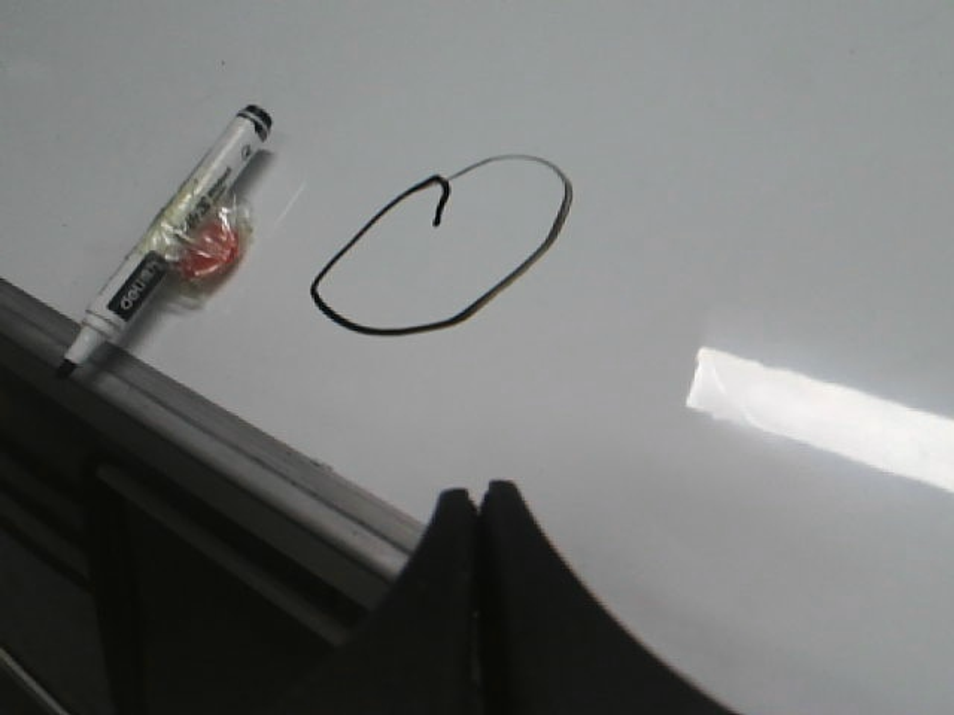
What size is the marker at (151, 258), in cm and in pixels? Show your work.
Actual span ≈ 13.5 cm
Endpoints: (63, 376), (263, 110)
Span in the image = √((263 − 63)² + (376 − 110)²) = 333 px
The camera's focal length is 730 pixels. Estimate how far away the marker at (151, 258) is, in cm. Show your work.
Distance = focal length × actual span ÷ span in the image = 730 × 13.5 ÷ 333 = 29.6 cm
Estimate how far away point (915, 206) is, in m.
0.253
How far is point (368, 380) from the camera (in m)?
0.266
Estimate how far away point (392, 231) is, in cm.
29.7
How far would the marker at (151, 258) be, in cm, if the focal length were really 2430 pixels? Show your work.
Distance = focal length × actual span ÷ span in the image = 2430 × 13.5 ÷ 333 = 98.5 cm
